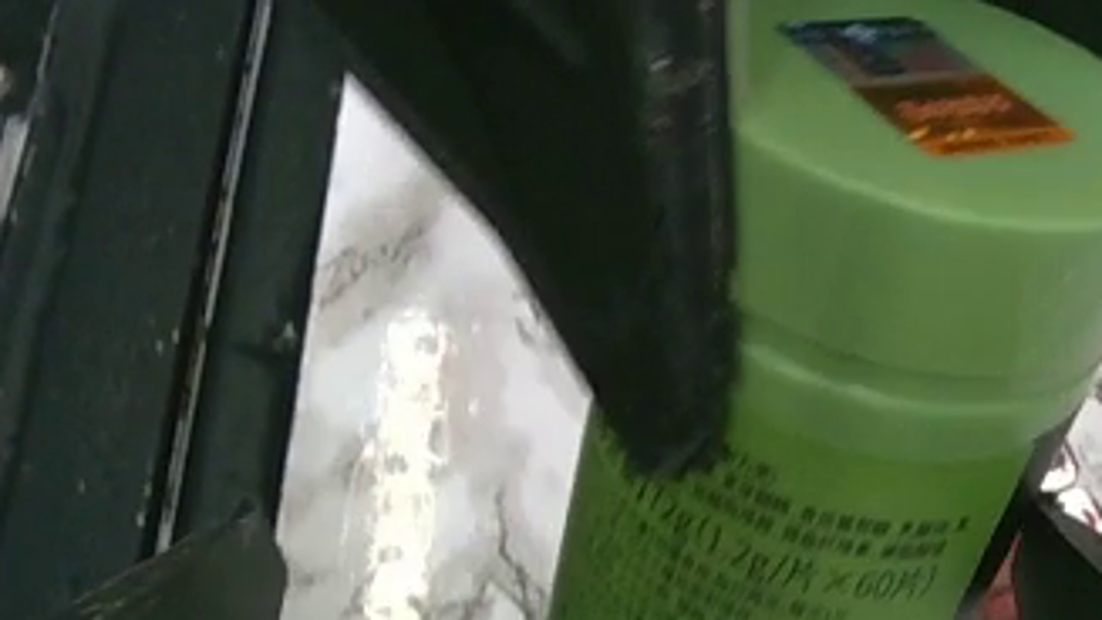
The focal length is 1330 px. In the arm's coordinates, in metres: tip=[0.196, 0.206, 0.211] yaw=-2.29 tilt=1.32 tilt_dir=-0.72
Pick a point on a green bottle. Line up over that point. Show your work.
Green bottle: pixel (840, 476)
Where the gripper would land: (642, 552)
Offset right in the image ≈ 0.020 m
Offset up in the image ≈ -0.004 m
Image right, in the arm's axes = (cos(yaw), sin(yaw)) = (cos(-2.29), sin(-2.29)) = (-0.659, -0.752)
Image up, in the arm's axes = (-sin(yaw), cos(yaw)) = (0.752, -0.659)
Move = offset right × image right + offset up × image up = 0.020 × (-0.659, -0.752) + (-0.004) × (0.752, -0.659) = (-0.016, -0.012) m
New position = tip + move = (0.196, 0.206) + (-0.016, -0.012) = (0.180, 0.194) m
Length of the move = √((-0.016)² + (-0.012)²) = 0.02000 m
Lined up before the move (within 0.02 m)? 0.02000 ≥ 0.02, so no
